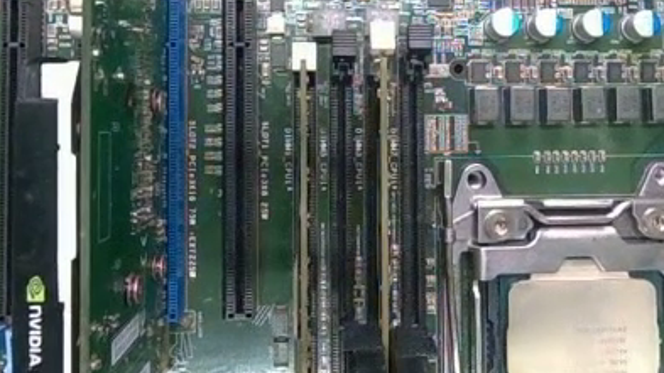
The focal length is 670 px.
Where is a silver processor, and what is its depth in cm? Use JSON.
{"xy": [583, 345], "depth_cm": 18.6}
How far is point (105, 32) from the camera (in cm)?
13.0
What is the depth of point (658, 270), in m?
0.190
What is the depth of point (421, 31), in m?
0.179
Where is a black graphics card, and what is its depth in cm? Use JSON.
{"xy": [44, 362], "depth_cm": 12.0}
